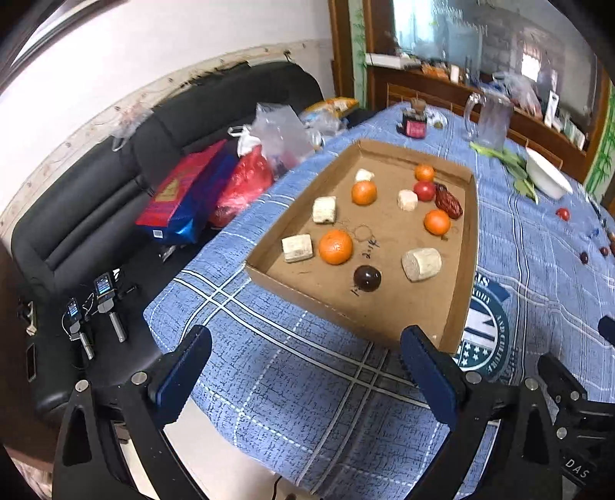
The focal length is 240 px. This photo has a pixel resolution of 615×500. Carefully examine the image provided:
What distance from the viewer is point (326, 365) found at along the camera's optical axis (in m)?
0.186

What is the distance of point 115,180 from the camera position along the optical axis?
2.198 feet

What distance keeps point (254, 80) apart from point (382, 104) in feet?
2.346

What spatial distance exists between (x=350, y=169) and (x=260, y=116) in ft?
1.615

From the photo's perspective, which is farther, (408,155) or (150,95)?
(150,95)

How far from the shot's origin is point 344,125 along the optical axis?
0.987 metres

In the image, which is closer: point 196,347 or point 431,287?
point 196,347

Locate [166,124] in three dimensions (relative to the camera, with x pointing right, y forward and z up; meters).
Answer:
(-0.584, 0.738, 0.556)

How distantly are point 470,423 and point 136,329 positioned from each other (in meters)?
0.798

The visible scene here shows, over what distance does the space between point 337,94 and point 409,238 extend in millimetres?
1497

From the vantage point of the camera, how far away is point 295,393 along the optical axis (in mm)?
168

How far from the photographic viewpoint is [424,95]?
842 millimetres

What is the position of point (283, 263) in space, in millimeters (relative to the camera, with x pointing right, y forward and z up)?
(-26, 259, -6)

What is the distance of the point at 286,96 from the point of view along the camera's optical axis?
1.027 m

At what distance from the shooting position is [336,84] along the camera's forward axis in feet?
4.067

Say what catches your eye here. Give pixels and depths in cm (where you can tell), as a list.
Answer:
- red date (447, 201): 26.9 cm
- shallow cardboard tray (459, 308): 18.3 cm
- dark round fruit (367, 278): 21.3 cm
- red tomato (423, 190): 28.5 cm
- black sofa (96, 215)

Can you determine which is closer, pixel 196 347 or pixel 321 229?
pixel 196 347

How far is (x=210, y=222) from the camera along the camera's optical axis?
709mm
